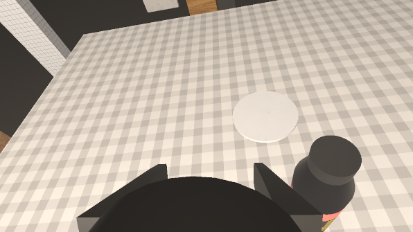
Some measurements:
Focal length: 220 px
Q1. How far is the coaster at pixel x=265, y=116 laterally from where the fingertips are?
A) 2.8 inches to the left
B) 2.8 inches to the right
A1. B

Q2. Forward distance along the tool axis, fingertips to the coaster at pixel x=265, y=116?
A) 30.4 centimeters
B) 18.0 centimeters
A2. B

